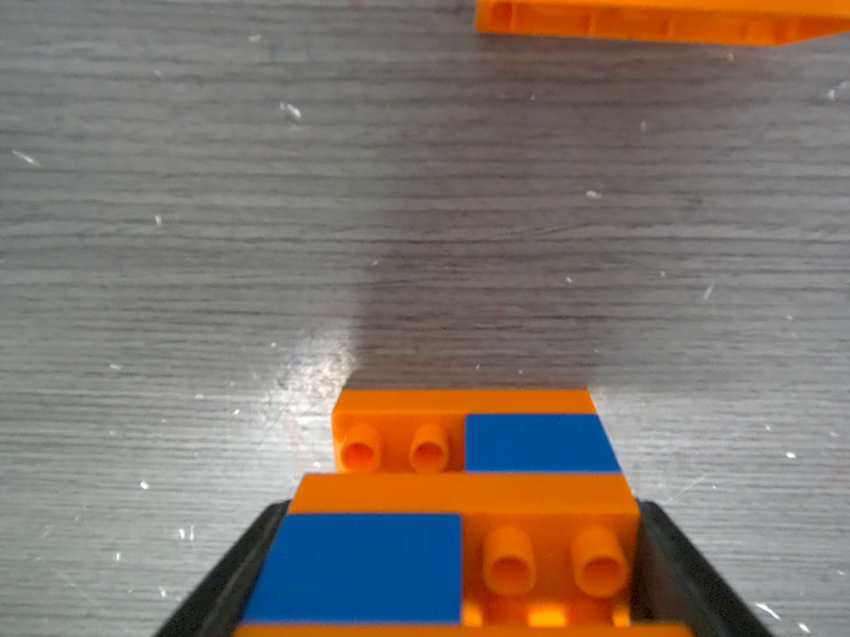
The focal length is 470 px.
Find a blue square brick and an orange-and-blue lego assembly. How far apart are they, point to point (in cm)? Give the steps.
Blue square brick: pixel (351, 567), depth ≈ 7.5 cm
Orange-and-blue lego assembly: pixel (478, 553), depth ≈ 8.6 cm
Difference across the image ≈ 2.1 cm
Depth difference = 8.6 - 7.5 = 1.1 cm
Total distance = √(difference across the image² + depth difference²) = √(2.1² + 1.1²) = 2.4 cm
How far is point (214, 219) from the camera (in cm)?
10.9
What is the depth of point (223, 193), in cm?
10.7
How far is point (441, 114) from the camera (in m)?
0.102
